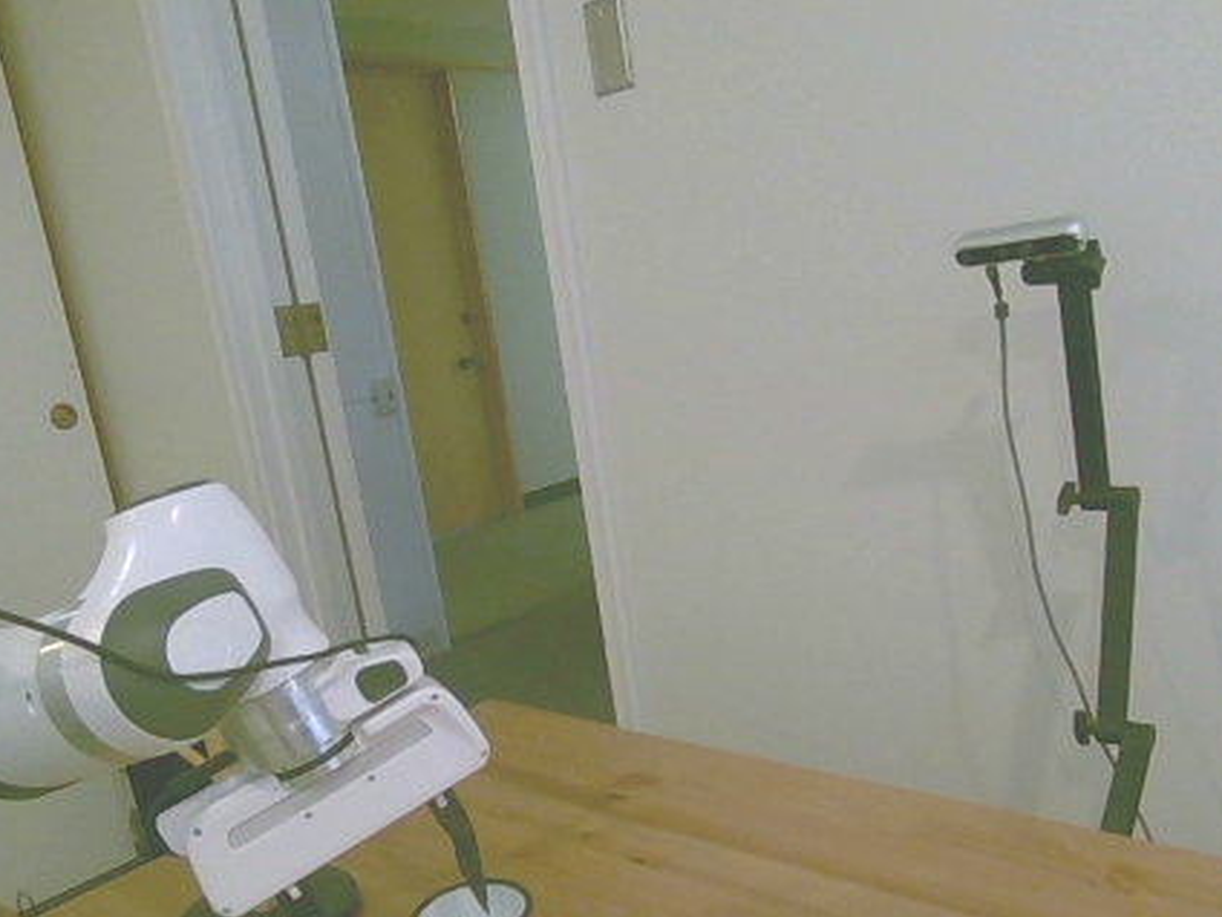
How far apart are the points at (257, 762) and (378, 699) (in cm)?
8.1
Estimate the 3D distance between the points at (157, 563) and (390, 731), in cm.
18.7
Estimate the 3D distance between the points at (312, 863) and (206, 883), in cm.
6.4
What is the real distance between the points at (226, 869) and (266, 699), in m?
0.12
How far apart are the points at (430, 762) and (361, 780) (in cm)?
4.5
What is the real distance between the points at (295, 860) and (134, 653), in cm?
20.5
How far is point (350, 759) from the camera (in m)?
0.73
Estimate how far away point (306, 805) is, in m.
0.72
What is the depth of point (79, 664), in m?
0.58
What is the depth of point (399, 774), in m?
0.74
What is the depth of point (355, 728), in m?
0.73
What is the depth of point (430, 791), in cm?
75.5
